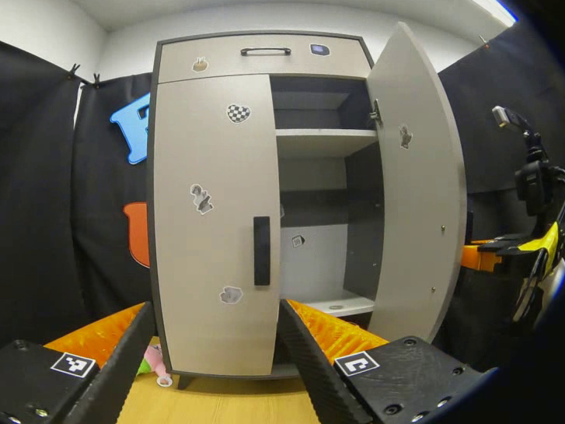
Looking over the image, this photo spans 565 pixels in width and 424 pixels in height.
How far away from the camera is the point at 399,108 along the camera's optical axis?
38.8 centimetres

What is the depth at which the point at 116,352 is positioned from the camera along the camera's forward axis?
7.2cm

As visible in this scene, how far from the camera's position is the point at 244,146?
1.466ft

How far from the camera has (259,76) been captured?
0.446 metres

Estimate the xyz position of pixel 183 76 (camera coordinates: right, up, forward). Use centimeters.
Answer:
(-19.4, 32.9, 42.4)

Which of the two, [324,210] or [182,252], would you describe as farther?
[324,210]

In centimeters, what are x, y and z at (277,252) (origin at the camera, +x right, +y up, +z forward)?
(-0.7, -8.4, 45.4)

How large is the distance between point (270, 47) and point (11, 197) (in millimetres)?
958

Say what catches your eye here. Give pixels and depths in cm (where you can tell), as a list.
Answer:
- desk (224,419)
- shoe cabinet (263,58): 44.6 cm

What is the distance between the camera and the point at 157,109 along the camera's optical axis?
0.418 m

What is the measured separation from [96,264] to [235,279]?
0.776 m

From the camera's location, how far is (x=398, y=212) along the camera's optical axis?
0.454m

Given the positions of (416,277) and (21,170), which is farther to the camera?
(21,170)

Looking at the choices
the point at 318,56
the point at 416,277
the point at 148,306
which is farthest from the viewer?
the point at 318,56

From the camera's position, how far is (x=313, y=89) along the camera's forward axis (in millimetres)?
545

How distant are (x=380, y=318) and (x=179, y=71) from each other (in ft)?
2.476

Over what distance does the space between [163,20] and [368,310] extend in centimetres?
214.4

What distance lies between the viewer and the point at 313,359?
0.307ft
